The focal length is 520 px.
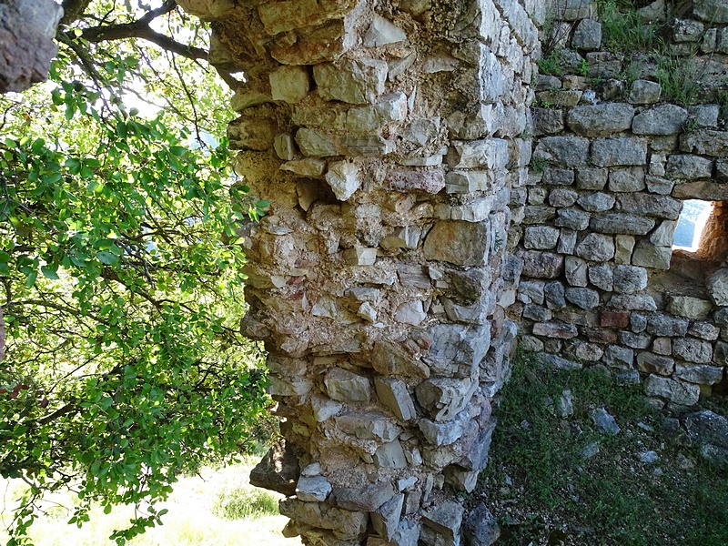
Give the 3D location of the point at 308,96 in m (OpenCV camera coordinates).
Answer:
(-0.25, -0.80, 2.33)

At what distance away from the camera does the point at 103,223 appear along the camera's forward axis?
1.77 m

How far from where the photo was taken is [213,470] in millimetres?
6082

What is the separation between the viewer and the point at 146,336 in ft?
8.41

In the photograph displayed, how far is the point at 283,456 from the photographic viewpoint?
10.0 ft

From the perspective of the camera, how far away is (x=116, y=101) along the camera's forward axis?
65.0 inches

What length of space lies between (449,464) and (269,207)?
68.5 inches

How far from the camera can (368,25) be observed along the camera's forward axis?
2195mm

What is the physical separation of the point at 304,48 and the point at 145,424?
5.66 feet

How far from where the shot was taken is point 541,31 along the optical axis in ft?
12.5

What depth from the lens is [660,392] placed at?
12.5ft

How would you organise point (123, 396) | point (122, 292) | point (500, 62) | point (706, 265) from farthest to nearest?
1. point (706, 265)
2. point (122, 292)
3. point (500, 62)
4. point (123, 396)

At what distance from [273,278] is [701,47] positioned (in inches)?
132

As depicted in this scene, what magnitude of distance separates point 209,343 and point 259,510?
3130 mm

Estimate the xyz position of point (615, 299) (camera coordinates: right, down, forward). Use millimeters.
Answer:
(1876, 200, 3854)

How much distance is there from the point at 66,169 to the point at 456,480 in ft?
8.28

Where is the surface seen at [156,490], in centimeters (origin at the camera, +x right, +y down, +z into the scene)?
(-90, 94, 225)

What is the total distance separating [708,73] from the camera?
3553 mm

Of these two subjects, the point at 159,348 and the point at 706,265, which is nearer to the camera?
the point at 159,348

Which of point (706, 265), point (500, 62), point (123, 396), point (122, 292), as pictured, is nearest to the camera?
point (123, 396)

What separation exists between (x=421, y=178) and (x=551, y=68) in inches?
81.1

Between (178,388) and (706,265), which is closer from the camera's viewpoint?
(178,388)

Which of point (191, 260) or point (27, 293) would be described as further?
point (27, 293)
